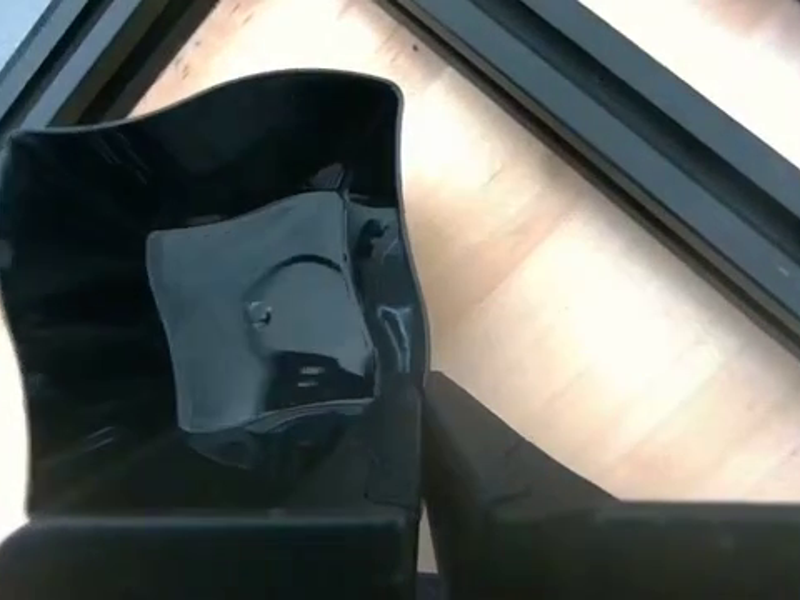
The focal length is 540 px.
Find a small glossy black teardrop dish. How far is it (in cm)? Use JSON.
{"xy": [207, 277], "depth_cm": 14.3}
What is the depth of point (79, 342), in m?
0.130
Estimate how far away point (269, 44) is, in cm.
14.1
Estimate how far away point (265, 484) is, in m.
0.127
